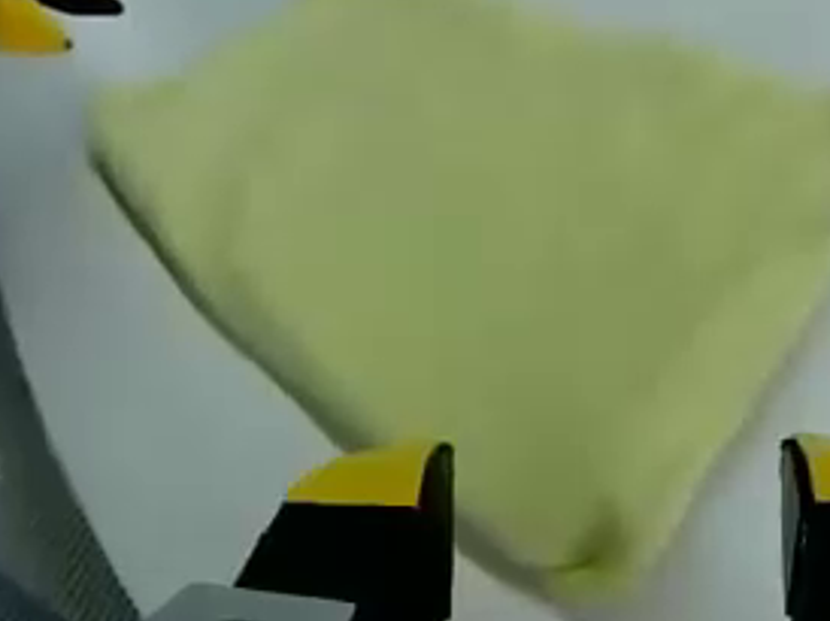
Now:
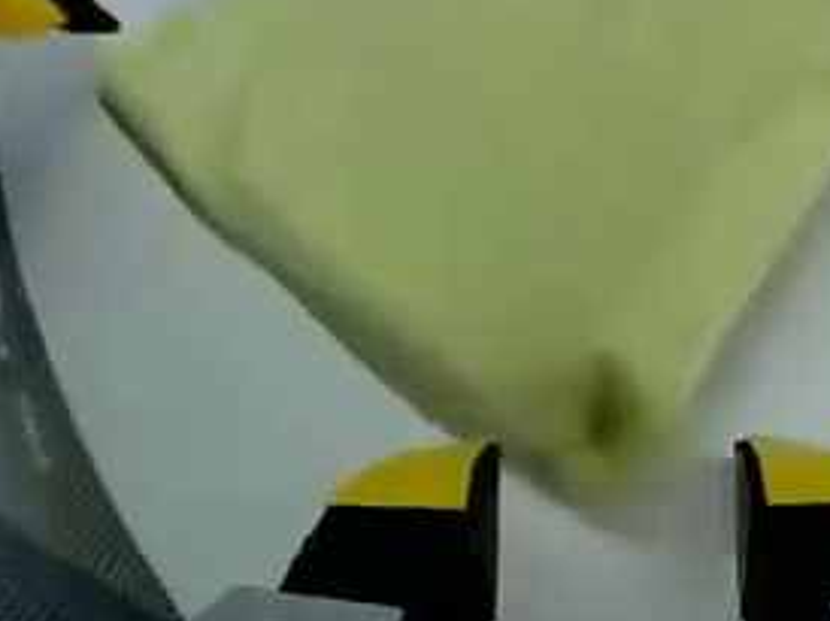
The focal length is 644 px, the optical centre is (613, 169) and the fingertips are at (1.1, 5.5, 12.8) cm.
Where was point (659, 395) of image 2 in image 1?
[645, 527]
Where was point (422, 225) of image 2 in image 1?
[408, 340]
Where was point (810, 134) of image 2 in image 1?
[791, 275]
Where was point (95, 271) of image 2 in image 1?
[90, 343]
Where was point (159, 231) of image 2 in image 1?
[152, 310]
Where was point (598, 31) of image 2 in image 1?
[574, 147]
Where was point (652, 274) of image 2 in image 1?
[631, 409]
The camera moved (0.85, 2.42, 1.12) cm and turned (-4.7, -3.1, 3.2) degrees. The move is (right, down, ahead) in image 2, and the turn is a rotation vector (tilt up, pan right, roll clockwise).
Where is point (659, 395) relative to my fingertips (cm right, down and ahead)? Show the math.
In image 1: (645, 527)
Lens distortion: too large to triangulate
Depth by eye ≈ 13.9 cm
Right of the camera ≈ 1.0 cm
Down from the camera ≈ 5.1 cm
From the fingertips = (right, down, depth) − fingertips = (1.0, 5.1, 13.9) − (1.1, 5.5, 12.8) = (-0.1, -0.4, 1.1) cm
Would closing now pinch that exact spot? maybe
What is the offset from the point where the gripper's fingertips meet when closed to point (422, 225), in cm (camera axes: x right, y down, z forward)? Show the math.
In image 1: (408, 340)
Lens distortion: too large to triangulate
Depth by eye ≈ 18.7 cm
Right of the camera ≈ -5.7 cm
Down from the camera ≈ 1.7 cm
From the fingertips = (right, down, depth) − fingertips = (-5.7, 1.7, 18.7) − (1.1, 5.5, 12.8) = (-6.8, -3.8, 5.9) cm
Would closing now pinch that exact spot? no
